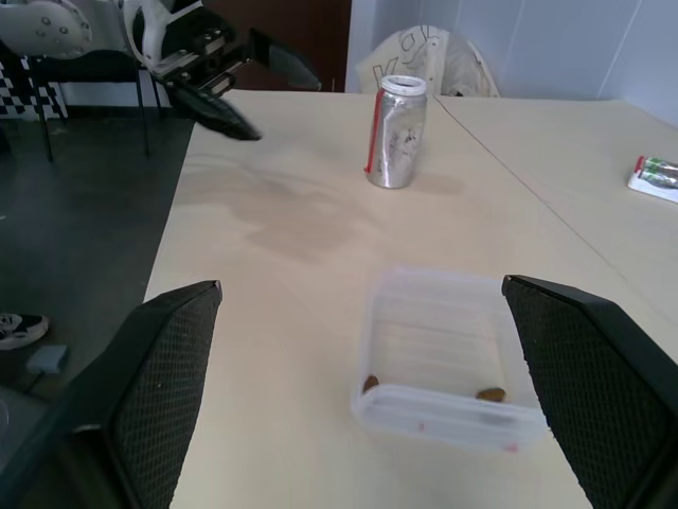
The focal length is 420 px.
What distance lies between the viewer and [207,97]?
303 mm

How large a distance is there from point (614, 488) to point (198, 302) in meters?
0.08

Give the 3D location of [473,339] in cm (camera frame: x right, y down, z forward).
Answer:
(9.5, 5.9, 28.7)

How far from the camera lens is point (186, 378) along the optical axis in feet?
0.26

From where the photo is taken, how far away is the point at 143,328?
0.229 ft

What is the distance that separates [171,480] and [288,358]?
19.4 centimetres

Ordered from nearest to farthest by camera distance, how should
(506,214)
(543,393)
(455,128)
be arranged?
(543,393) → (506,214) → (455,128)

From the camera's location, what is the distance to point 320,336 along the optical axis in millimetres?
279

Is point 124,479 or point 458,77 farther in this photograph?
point 458,77

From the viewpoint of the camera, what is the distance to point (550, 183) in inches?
19.56

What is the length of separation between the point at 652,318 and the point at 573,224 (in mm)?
134

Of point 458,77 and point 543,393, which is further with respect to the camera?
point 458,77

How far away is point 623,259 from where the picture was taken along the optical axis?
38.2cm

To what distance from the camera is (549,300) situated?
8.3 centimetres

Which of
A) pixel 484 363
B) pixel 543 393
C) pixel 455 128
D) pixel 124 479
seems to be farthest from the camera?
pixel 455 128

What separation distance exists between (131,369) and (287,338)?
0.715 feet

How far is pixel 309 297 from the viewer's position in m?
0.31

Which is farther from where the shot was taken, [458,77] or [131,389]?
[458,77]

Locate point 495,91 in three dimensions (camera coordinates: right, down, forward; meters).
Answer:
(0.466, -0.471, 1.205)

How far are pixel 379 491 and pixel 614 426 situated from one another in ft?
0.55

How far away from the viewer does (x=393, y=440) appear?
8.78 inches

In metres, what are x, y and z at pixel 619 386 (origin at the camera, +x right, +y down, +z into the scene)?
(0.043, 0.020, 0.063)

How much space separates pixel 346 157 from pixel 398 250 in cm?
18.5
